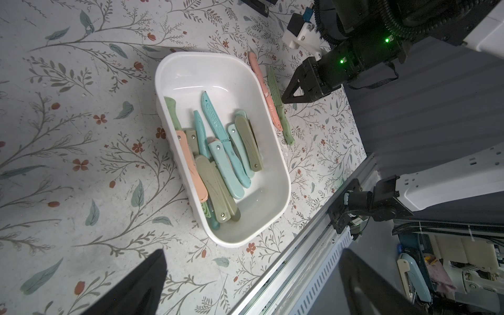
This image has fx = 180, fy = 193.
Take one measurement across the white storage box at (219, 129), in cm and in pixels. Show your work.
Actual span: about 24.5 cm
Edges: (193, 52), (255, 235)
Apparent span = sqrt((255 - 193)^2 + (235 - 52)^2) = 193 px
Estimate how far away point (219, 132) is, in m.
0.30
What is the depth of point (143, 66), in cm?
25.4
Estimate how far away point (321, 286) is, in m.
0.40
